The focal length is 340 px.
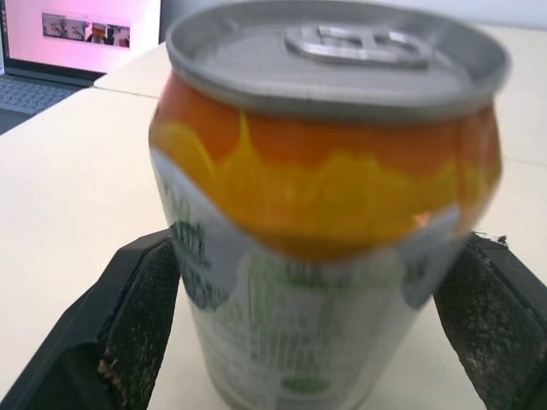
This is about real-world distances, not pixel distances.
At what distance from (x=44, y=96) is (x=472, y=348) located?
0.865 metres

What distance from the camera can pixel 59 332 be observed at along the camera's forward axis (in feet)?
0.190

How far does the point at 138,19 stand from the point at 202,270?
2.495ft

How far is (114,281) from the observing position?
0.213 ft

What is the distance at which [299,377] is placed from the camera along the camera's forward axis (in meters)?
0.071

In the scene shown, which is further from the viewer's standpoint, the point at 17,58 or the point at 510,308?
the point at 17,58

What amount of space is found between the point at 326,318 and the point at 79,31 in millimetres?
886

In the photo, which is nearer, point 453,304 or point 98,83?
point 453,304

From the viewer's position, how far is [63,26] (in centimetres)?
72.9

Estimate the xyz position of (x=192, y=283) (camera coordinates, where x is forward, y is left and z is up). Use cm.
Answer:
(7.7, 1.8, -1.7)

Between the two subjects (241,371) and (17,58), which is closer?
(241,371)

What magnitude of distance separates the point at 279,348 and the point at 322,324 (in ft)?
0.033

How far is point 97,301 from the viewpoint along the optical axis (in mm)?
61

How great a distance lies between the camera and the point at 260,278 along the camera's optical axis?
6.1 cm

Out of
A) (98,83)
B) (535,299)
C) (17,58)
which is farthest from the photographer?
(17,58)

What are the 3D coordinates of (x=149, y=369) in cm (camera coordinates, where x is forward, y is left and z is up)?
(7.0, 2.6, -3.4)

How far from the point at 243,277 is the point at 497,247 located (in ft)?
0.183

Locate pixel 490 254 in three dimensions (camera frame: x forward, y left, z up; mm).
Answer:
(71, -46, -10)

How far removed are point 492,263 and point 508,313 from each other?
1.0 centimetres

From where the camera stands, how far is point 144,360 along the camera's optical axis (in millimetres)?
68

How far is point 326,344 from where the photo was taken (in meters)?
0.066

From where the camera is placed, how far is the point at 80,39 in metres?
0.732

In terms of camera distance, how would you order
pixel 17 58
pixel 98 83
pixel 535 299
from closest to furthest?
pixel 535 299 → pixel 98 83 → pixel 17 58
